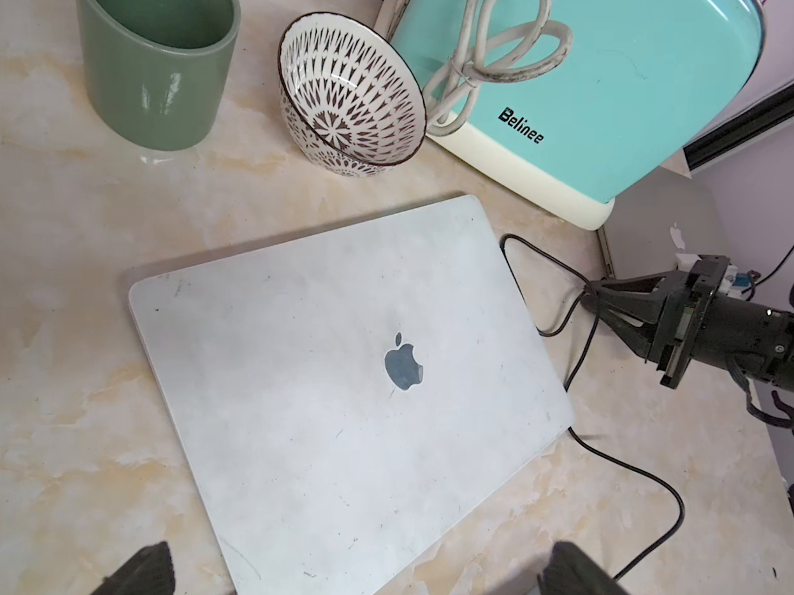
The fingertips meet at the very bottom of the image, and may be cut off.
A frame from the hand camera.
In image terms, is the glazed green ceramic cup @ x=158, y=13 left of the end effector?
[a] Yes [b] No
a
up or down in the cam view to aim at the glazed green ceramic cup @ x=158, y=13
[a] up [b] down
a
